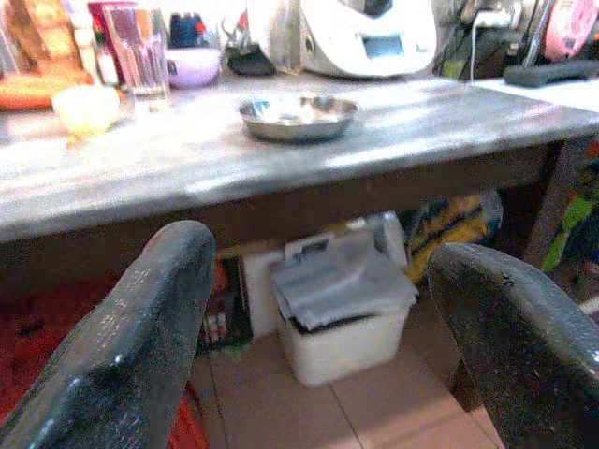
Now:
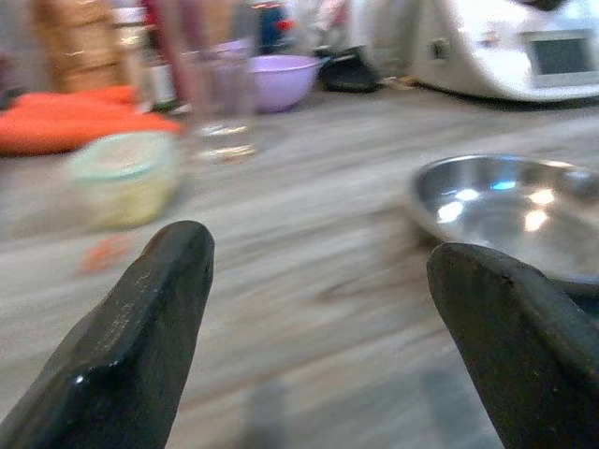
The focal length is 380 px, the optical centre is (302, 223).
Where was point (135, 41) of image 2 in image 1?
[87, 40]
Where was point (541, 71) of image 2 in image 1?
[367, 57]
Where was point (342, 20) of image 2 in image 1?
[244, 26]
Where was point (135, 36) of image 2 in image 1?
[87, 36]
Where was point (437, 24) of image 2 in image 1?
[307, 27]
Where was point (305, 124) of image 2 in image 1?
[210, 93]
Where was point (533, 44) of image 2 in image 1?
[363, 40]
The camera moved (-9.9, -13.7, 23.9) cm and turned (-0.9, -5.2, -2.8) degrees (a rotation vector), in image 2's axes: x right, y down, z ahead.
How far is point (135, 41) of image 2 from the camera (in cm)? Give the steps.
Match in image 1: (87, 40)
Lens distortion: small
Corrected for the turn = (87, 40) rotated by (0.9, 5.2, 2.8) degrees = (138, 32)
Parallax in y = 32 - 41 = -9 px, too small to triangulate
Depth by eye ~ 51.3 cm
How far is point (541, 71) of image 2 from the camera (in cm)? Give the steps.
Match in image 1: (367, 57)
Lens distortion: small
Corrected for the turn = (367, 57) rotated by (0.9, 5.2, 2.8) degrees = (412, 51)
Parallax in x = 412 - 541 = -129 px
Pixels from centre = 412 - 302 = 110 px
Depth = (focal length * move right - pixels from centre * move ahead) / parallax = (380 * (-9.9) - 110 * 23.9) / (-129) = (-3762 - 2629) / (-129) = -6391 / (-129) = 49.5 cm
